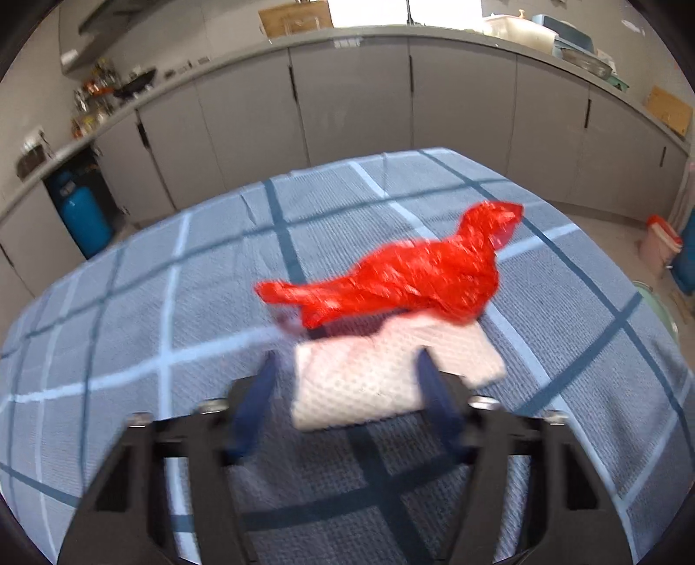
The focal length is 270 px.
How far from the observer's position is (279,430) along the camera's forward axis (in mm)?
116

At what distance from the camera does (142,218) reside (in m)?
1.274

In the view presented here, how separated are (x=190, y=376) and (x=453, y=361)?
0.481ft

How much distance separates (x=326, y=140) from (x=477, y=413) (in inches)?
42.24

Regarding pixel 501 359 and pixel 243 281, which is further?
pixel 243 281

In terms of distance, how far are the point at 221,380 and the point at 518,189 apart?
0.338m

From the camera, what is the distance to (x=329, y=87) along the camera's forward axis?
2.557 feet

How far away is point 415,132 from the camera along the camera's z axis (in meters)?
0.881

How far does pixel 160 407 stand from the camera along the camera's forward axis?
0.397 ft

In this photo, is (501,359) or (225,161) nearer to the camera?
(501,359)

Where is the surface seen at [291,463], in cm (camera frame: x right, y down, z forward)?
(-2.5, 8.3, 10.4)

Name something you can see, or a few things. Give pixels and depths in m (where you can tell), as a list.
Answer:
- blue checked tablecloth (174, 304): 0.175 m
- pink bucket (660, 244)
- crumpled red plastic bag (404, 274): 0.121 m
- folded white paper towel (374, 374): 0.114 m

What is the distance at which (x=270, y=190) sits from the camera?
0.274 metres

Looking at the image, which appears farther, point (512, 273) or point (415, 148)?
point (415, 148)

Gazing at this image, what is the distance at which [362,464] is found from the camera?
102 millimetres

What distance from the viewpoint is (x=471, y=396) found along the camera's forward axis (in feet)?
0.256

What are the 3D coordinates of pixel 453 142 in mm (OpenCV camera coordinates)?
(427, -561, 883)

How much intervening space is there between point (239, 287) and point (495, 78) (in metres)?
1.093
